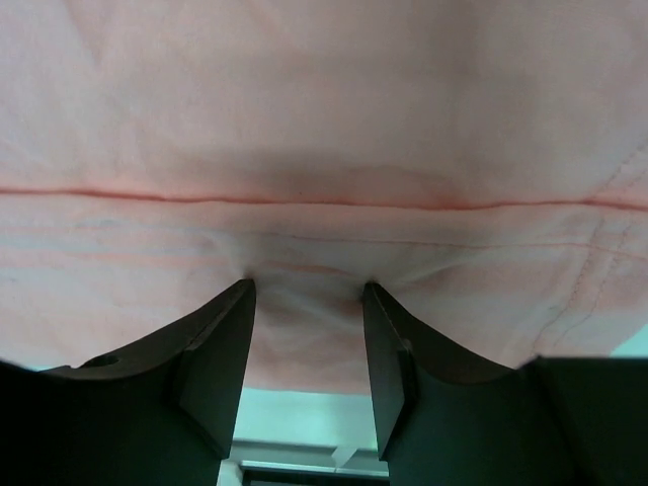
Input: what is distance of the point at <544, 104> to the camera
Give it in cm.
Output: Depth: 10.4 centimeters.
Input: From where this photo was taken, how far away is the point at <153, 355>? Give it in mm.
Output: The camera is 81 millimeters from the point at <153, 355>.
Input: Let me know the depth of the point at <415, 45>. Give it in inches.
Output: Roughly 3.8 inches.
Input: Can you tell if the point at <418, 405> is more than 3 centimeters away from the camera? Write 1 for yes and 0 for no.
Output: 1
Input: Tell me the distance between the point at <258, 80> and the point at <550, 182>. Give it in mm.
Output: I'd say 89 millimeters.
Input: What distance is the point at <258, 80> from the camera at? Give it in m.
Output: Somewhere near 0.107 meters.
